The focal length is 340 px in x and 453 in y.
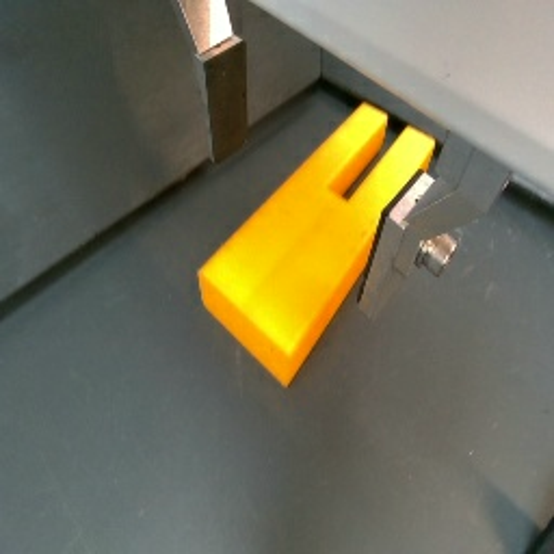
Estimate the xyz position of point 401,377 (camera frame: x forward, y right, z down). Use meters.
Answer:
(0.151, 0.058, 0.033)

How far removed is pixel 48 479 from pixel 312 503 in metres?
0.099

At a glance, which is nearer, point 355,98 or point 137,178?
point 137,178

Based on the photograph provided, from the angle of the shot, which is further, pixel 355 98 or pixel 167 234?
pixel 355 98

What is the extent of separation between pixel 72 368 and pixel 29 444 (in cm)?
2.6

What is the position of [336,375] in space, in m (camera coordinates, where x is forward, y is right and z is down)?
(0.151, 0.029, 0.032)

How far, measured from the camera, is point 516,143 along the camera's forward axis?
58 mm

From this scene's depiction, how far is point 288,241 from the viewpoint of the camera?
162 mm

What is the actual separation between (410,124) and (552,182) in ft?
0.645

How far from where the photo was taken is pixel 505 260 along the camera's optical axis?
18.7 centimetres

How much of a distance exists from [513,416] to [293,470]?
0.096m

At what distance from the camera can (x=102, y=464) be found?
12.9cm

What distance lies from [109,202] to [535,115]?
0.594ft

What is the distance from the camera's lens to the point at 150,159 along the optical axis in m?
0.193

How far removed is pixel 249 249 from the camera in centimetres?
15.9

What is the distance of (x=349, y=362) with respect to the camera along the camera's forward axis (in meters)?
0.154

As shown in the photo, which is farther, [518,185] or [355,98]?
[355,98]

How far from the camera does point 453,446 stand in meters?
0.136

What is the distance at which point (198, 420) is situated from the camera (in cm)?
13.9

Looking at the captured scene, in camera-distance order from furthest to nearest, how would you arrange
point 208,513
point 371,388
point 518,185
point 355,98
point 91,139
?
point 355,98 > point 518,185 > point 91,139 > point 371,388 > point 208,513

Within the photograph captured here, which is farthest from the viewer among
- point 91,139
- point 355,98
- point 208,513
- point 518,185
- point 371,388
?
point 355,98

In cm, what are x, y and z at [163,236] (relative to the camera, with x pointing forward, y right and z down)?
(19.0, -6.0, -1.8)

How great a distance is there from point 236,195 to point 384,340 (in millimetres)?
108
